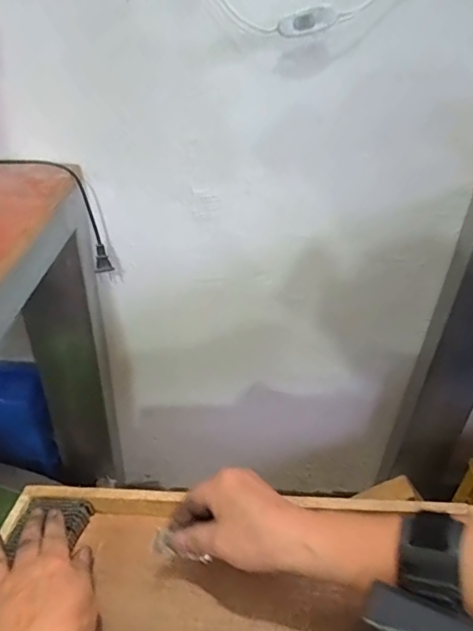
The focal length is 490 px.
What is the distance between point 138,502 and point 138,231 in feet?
1.29

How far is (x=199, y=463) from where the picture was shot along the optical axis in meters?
0.99

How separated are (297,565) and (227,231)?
0.48 metres

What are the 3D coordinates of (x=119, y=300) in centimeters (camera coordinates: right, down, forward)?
(-18.0, -2.3, 75.2)

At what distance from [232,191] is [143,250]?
158 mm

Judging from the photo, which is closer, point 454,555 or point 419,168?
point 454,555

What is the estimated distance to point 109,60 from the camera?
1.875 ft

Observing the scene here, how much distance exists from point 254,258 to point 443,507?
0.44 m

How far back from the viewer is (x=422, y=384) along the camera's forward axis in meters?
0.89

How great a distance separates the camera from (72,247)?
2.119ft

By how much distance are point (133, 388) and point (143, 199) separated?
36.9 centimetres

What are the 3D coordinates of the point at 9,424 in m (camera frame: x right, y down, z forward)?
(-0.375, 0.181, 0.810)

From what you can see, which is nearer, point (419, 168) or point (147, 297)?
point (419, 168)

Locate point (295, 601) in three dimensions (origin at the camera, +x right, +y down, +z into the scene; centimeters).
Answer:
(4.4, 21.5, 36.2)

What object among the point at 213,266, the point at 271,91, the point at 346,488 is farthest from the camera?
the point at 346,488

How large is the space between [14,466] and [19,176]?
541mm

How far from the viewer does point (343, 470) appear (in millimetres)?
994

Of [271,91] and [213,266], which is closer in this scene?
[271,91]

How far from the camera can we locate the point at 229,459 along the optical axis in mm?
975

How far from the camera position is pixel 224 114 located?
0.61 metres

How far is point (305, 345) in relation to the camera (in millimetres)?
818

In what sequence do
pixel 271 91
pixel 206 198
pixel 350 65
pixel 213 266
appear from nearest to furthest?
1. pixel 350 65
2. pixel 271 91
3. pixel 206 198
4. pixel 213 266

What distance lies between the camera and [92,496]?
1.430 ft
